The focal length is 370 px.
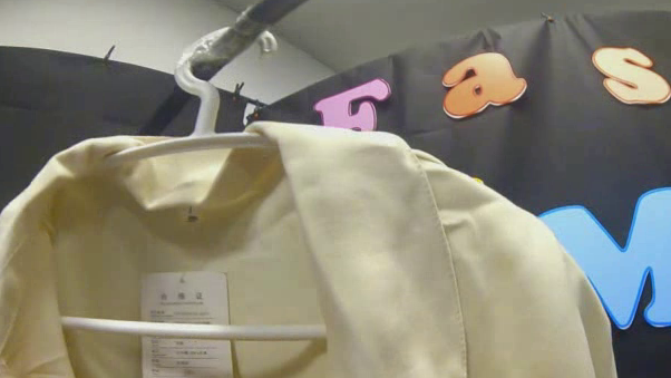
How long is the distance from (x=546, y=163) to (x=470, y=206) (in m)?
0.66

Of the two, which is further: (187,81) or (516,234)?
(187,81)

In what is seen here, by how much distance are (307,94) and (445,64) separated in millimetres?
512

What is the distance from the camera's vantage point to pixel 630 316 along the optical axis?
44.7 centimetres

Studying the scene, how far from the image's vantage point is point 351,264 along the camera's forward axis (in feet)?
0.38

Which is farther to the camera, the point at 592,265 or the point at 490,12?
the point at 490,12

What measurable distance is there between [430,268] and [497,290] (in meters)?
0.03

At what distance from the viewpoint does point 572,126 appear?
667mm

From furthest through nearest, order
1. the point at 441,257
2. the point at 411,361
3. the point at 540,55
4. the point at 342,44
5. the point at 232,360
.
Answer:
1. the point at 342,44
2. the point at 540,55
3. the point at 232,360
4. the point at 441,257
5. the point at 411,361

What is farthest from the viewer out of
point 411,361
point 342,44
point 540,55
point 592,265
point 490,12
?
point 342,44

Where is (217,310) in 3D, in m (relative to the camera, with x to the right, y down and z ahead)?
(-0.062, 0.066, 0.165)

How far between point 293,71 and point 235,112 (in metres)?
1.35

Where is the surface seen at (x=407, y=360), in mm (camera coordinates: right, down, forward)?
(22, 60, 98)

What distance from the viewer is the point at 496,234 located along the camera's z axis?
13.1cm

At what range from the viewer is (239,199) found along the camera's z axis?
0.17 meters

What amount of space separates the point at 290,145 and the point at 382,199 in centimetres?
4.6

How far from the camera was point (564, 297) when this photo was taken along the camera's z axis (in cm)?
11.2

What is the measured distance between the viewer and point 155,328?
0.14m

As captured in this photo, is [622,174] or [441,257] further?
[622,174]

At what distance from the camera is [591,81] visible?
678mm

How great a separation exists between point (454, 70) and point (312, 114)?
1.595 feet

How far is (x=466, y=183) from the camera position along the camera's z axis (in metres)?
0.14

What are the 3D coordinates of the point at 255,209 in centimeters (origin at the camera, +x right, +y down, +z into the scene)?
(-4.0, 1.0, 17.7)
